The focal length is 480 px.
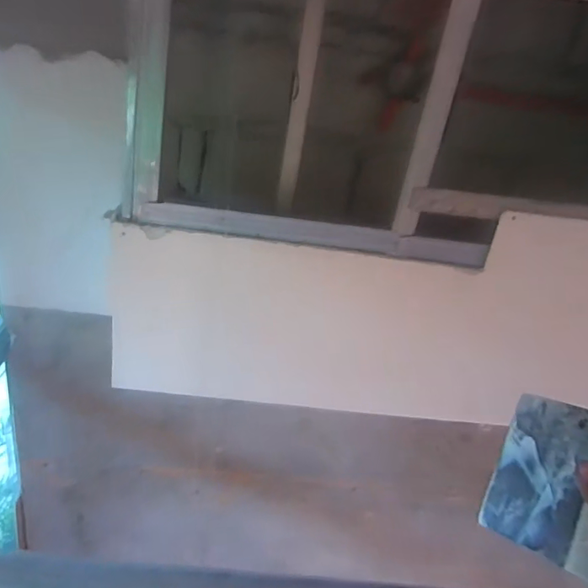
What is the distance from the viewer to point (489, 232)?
1.001m

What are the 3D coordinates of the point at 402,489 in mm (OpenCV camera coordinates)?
(391, 726, 1845)

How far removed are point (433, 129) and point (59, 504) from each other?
1649mm

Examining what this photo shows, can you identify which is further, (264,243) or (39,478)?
(39,478)

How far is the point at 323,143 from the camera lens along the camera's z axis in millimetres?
1287

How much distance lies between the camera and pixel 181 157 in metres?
1.209

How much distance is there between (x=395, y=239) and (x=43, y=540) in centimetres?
155.5

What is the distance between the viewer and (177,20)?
3.459ft

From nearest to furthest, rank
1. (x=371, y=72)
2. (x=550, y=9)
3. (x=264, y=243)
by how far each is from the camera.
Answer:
(x=264, y=243)
(x=550, y=9)
(x=371, y=72)

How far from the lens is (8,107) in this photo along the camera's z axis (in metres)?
1.113

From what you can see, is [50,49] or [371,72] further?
[371,72]

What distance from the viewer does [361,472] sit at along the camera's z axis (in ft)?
6.070

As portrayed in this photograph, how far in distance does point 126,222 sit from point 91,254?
46.1 centimetres

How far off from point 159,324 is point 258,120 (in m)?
0.545

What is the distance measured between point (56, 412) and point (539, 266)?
1474mm

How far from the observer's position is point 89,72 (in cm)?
109.2

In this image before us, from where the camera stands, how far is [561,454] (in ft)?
1.657

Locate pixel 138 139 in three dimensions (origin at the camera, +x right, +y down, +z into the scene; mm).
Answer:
(-289, -285, 864)

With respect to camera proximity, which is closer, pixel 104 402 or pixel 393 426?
pixel 104 402

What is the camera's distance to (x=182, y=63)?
1105 millimetres

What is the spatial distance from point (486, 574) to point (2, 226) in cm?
193.4

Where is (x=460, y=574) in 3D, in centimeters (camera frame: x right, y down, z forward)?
(57.7, 99.2, 177.5)

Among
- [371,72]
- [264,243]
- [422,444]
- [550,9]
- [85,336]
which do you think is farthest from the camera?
[422,444]
